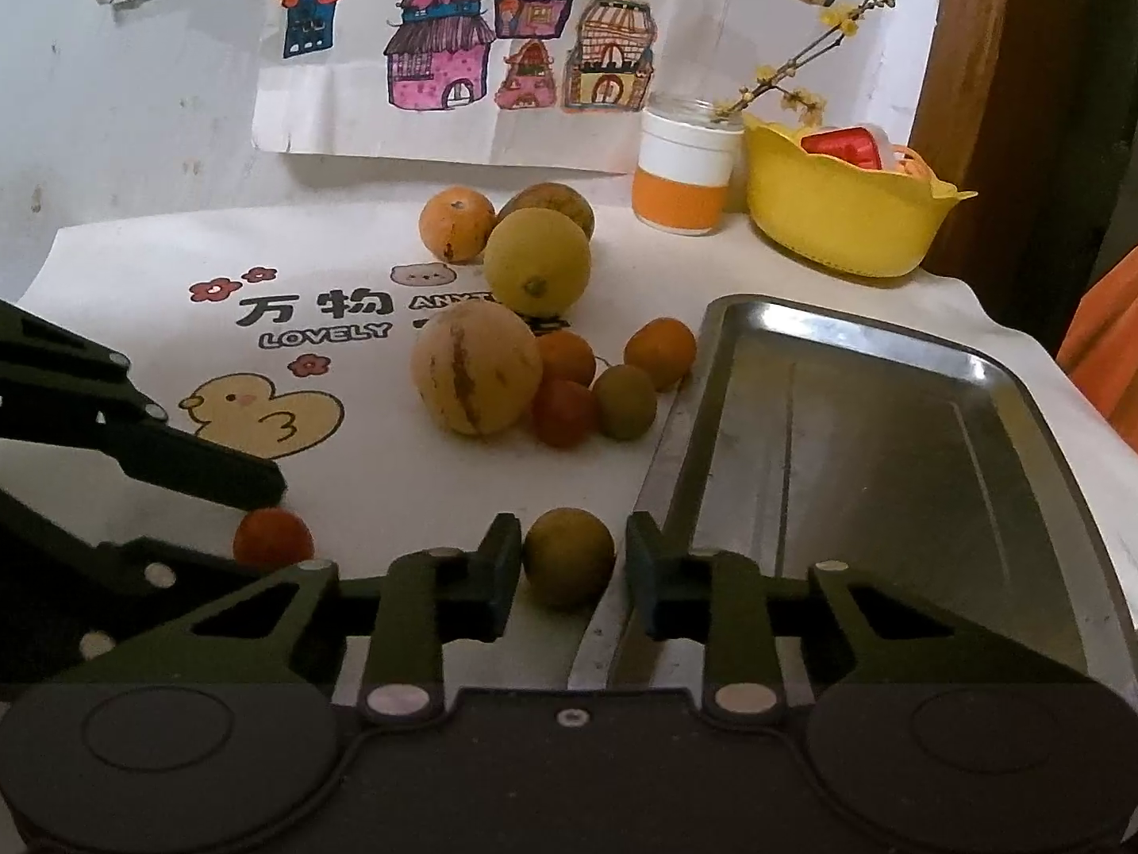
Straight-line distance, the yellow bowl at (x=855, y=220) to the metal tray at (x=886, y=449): nine inches.
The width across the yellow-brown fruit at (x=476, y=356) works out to two inches.
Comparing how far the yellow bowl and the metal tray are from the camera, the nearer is the metal tray.
